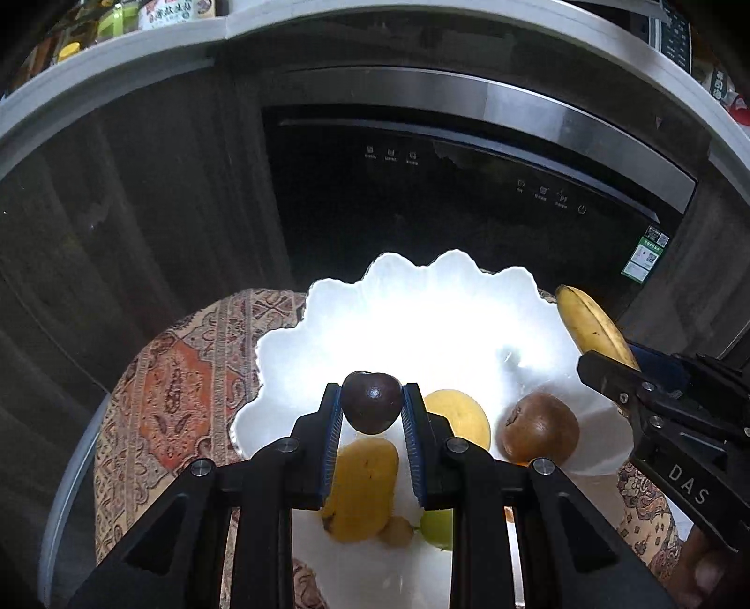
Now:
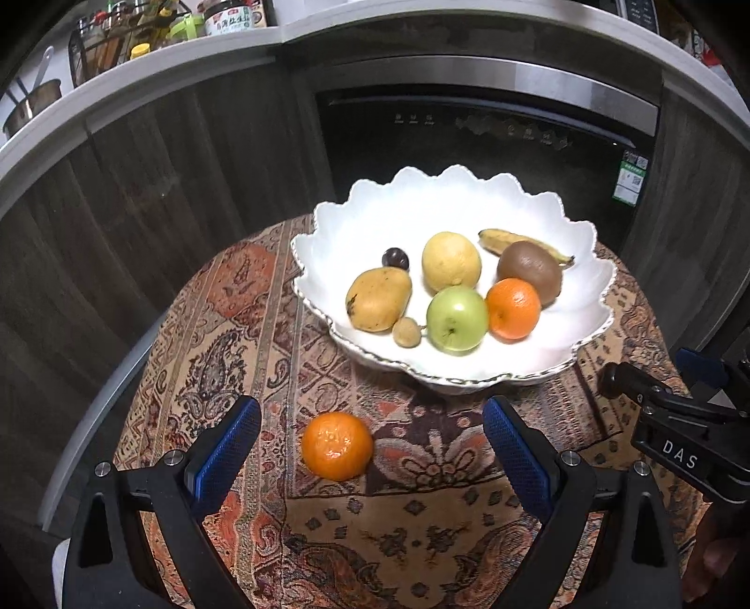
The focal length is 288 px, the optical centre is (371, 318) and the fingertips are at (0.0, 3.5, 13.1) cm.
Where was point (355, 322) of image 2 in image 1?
[334, 538]
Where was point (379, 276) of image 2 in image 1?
[360, 472]
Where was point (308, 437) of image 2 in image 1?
out of view
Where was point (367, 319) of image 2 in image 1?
[350, 538]
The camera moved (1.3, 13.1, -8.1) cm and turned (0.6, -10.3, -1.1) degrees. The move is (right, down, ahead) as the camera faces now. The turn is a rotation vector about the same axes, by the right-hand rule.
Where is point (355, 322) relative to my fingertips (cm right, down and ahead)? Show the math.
Match in image 1: (334, 538)
Lens distortion: too large to triangulate
Depth ≈ 21.8 cm
Right of the camera = (x − centre x) × depth ÷ focal length = (355 − 371) × 21.8 ÷ 288 = -1.2 cm
Down from the camera = (y − centre y) × depth ÷ focal length = (322 − 318) × 21.8 ÷ 288 = 0.3 cm
From the fingertips = (right, down, depth) − fingertips = (-1.2, 0.3, 21.8) − (0.0, 3.5, 13.1) = (-1.2, -3.2, 8.7) cm
Between the fingers? no
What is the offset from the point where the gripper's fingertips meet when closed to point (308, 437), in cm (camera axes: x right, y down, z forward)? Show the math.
Match in image 1: out of view, so can't triangulate
Depth ≈ 16.4 cm
Right of the camera ≈ -3.9 cm
Down from the camera ≈ 7.3 cm
From the fingertips = (right, down, depth) − fingertips = (-3.9, 7.3, 16.4) − (0.0, 3.5, 13.1) = (-3.9, 3.8, 3.3) cm
Between the fingers? no
